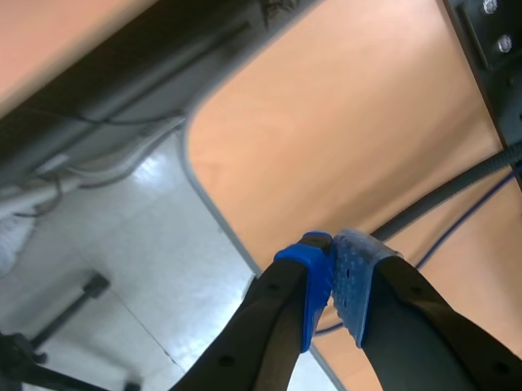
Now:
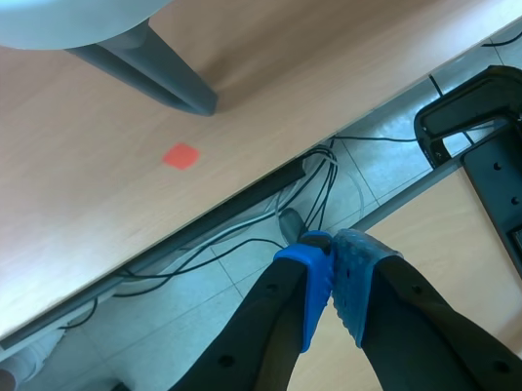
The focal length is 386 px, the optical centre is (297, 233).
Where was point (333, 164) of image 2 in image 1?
hidden
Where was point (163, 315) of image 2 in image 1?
[133, 205]
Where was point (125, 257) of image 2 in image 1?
[58, 50]
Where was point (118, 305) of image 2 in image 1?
[86, 197]
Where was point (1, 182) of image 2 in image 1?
out of view
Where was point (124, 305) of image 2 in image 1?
[92, 197]
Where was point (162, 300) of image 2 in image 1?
[130, 190]
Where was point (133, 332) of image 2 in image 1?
[104, 224]
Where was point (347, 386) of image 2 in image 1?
[296, 180]
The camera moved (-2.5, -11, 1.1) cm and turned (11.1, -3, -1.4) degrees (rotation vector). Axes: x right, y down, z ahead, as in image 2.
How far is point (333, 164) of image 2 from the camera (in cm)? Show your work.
Match in image 1: hidden, so can't triangulate
Depth ≈ 97.4 cm
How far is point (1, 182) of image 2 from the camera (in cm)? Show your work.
Match in image 1: out of view, so can't triangulate
Depth ≈ 32.0 cm
